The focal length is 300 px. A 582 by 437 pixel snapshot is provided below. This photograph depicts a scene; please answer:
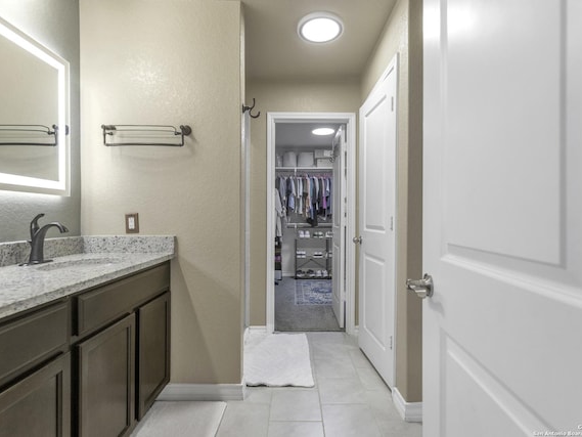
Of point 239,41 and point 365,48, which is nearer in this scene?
point 239,41

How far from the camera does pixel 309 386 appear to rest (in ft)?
6.75

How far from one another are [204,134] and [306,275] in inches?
165

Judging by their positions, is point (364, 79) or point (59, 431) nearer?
point (59, 431)

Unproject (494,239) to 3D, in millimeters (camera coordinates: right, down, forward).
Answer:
(434, 46, 646)

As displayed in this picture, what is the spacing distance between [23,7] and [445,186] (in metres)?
2.13

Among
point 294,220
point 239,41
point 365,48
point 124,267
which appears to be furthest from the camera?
point 294,220

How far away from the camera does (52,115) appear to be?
1.70 m

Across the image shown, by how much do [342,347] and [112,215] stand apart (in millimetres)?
2111

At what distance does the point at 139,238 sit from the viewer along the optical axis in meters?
1.88

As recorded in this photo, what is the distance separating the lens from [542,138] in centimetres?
52

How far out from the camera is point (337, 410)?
1806mm

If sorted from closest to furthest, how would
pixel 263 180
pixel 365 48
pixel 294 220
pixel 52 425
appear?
pixel 52 425 → pixel 365 48 → pixel 263 180 → pixel 294 220

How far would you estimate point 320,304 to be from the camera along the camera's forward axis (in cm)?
405

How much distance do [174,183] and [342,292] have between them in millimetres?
1986

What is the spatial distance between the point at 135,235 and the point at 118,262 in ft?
1.09

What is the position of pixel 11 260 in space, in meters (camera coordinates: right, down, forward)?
(-1.29, 0.19, 1.42)

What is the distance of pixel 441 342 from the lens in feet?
2.84

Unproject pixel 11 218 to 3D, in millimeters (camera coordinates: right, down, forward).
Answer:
(-1330, 0, 1462)

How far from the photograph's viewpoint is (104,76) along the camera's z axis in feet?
6.26

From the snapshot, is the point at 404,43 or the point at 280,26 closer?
the point at 404,43

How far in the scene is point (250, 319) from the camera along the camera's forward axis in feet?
9.72

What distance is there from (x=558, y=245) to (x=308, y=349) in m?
2.40
